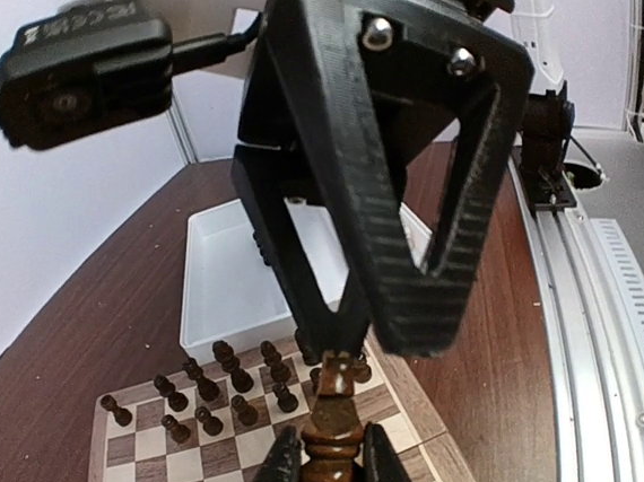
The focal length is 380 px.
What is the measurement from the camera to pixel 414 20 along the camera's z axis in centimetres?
7.0

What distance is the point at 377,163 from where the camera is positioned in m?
0.068

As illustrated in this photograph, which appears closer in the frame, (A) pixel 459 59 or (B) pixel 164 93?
(A) pixel 459 59

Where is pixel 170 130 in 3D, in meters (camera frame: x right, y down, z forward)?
(-0.376, -0.274, 0.865)

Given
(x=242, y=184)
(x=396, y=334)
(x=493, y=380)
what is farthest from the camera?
(x=493, y=380)

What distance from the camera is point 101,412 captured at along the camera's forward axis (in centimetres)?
29.5

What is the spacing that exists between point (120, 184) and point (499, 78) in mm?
798

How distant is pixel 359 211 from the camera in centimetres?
6.6

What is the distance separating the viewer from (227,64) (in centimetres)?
11.1

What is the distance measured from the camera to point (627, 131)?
1.869 feet

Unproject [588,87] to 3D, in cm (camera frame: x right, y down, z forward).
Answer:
(51.6, -30.1, 57.5)

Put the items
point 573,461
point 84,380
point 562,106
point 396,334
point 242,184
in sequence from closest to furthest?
point 396,334, point 242,184, point 573,461, point 84,380, point 562,106

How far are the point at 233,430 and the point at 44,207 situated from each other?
54.9cm

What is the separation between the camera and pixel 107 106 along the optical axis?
0.091 meters

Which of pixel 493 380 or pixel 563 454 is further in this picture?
pixel 493 380

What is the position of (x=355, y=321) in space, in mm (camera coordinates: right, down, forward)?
(10, 25, 116)

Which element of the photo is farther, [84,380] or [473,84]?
[84,380]

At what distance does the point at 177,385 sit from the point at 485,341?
0.279 meters

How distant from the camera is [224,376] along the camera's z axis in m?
0.312

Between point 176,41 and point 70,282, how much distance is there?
609 mm

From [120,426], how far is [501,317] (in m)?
0.364

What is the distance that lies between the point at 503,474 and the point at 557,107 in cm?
41.6

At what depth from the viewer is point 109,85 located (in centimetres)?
8.4
